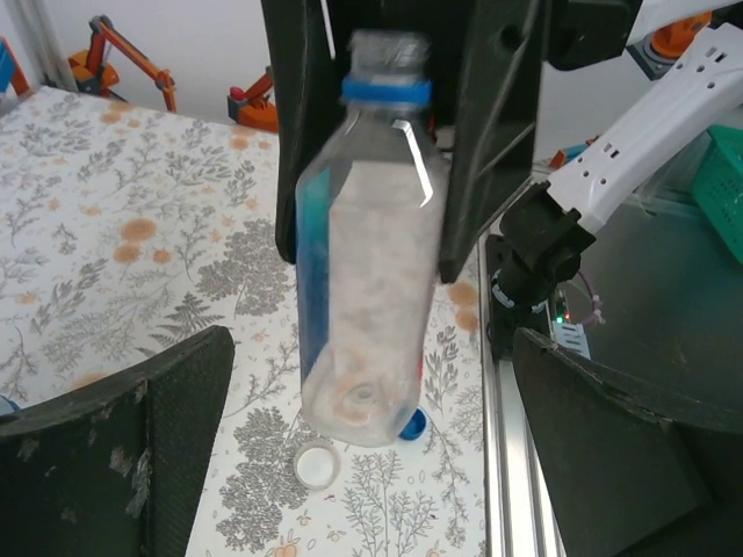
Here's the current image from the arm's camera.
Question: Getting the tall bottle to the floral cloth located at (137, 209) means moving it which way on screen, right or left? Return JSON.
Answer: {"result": "left"}

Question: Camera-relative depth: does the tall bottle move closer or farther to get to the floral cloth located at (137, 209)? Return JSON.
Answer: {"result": "farther"}

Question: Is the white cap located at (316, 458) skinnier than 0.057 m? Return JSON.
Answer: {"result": true}

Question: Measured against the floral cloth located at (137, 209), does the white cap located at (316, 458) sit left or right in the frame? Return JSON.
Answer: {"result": "right"}

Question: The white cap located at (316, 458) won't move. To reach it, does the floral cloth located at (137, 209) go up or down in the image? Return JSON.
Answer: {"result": "down"}

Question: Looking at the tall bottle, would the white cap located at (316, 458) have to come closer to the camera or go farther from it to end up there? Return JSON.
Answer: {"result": "closer"}

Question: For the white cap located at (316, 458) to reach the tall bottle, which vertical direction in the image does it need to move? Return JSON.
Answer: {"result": "up"}

